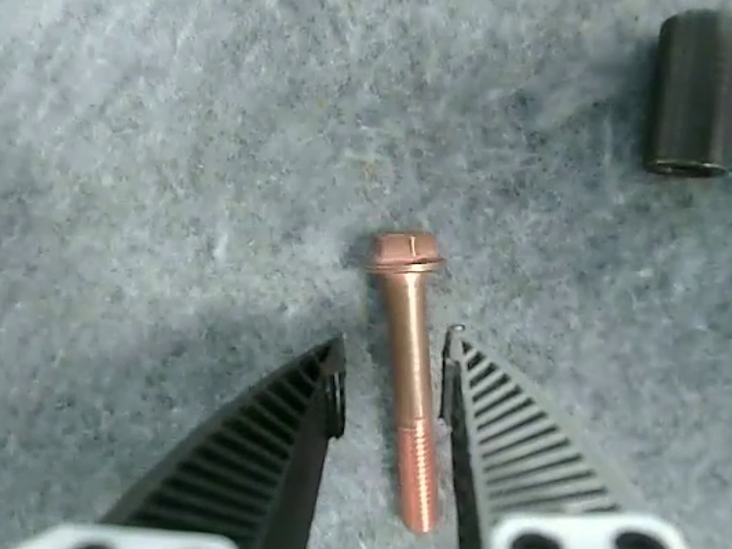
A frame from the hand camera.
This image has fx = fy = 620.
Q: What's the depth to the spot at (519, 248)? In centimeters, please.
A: 15.3
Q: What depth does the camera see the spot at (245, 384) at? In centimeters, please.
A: 16.7
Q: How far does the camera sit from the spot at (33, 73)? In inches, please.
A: 7.0
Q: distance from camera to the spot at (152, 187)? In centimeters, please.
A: 17.2
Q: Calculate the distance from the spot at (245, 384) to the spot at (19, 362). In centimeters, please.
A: 6.8
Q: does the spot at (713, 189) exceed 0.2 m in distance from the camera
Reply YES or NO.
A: NO
